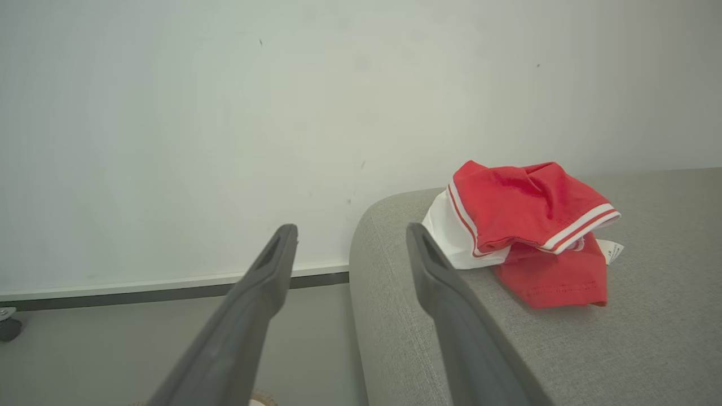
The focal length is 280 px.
(1) What distance is there between the spot at (277, 362) and the grey seat at pixel (649, 338)?
Solution: 23.4 inches.
(2) i need the depth for the grey seat at pixel (649, 338)
Solution: 8.5 inches.
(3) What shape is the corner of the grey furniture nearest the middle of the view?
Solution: Rounded.
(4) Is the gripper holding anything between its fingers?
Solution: No, it's empty.
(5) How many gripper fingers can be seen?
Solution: Two.
(6) At what distance from the camera does the spot at (428, 174) appear?
Solution: 25.6 inches.
(7) Is the spot at (467, 45) at less than 9 inches from the camera? Answer yes or no.
Solution: No.
